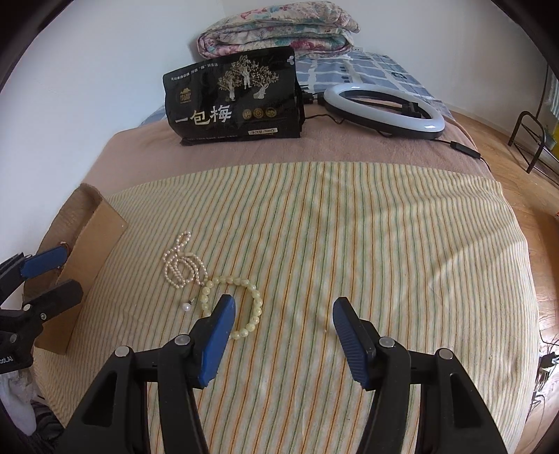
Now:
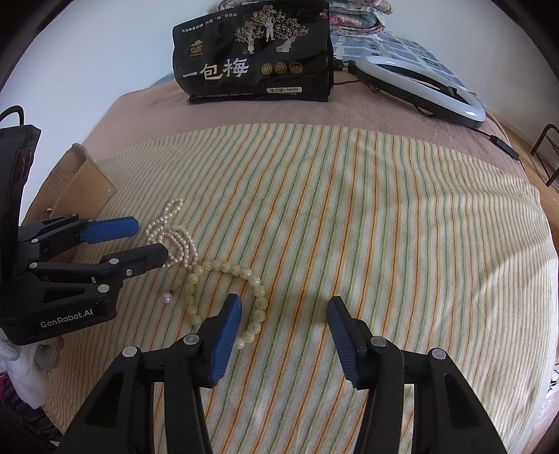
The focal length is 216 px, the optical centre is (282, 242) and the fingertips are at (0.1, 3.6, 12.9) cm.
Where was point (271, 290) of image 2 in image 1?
[264, 292]
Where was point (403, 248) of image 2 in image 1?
[360, 253]
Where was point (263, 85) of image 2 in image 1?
[245, 128]
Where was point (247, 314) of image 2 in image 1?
[248, 311]
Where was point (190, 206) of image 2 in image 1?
[197, 236]
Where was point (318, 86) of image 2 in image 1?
[290, 126]
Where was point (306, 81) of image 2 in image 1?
[280, 123]
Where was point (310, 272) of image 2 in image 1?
[291, 277]
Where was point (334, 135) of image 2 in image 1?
[304, 170]
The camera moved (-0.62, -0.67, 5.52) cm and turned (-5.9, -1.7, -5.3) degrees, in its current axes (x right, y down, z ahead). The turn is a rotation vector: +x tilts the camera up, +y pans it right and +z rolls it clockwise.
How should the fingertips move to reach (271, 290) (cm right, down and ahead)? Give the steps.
Match in image 1: (264, 292)
Lens distortion: small
Without the rotation = (264, 292) rotated by (5.9, 1.7, 5.3) degrees = (267, 267)
Disparity in y = 267 - 290 = -23 px
Pixels from centre = 267 - 242 = 25 px
Depth = (focal length * move down - pixels from centre * move ahead) / disparity = (216 * (-0.67) - 25 * 5.52) / (-23) = (-144.72 - 138) / (-23) = -282.72 / (-23) = 12.3 cm
Right of the camera = (x - centre x) * depth / focal length = (271 - 282) * 12.3 / 216 = -0.6 cm
Down from the camera = (y - centre y) * depth / focal length = (290 - 242) * 12.3 / 216 = 2.7 cm
Offset = (right, down, depth) - fingertips = (-0.6, 2.7, 12.3) - (0.1, 3.6, 12.9) = (-0.7, -0.9, -0.6) cm
Is that point where the fingertips would close? maybe
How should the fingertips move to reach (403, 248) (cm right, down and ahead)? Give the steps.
Match in image 1: (360, 253)
Lens distortion: too large to triangulate
Depth by eye ~ 13.3 cm
Right of the camera ~ 8.4 cm
Down from the camera ~ 0.4 cm
Offset = (right, down, depth) - fingertips = (8.4, 0.4, 13.3) - (0.1, 3.6, 12.9) = (8.3, -3.2, 0.4) cm
Is that point where the fingertips would close? no
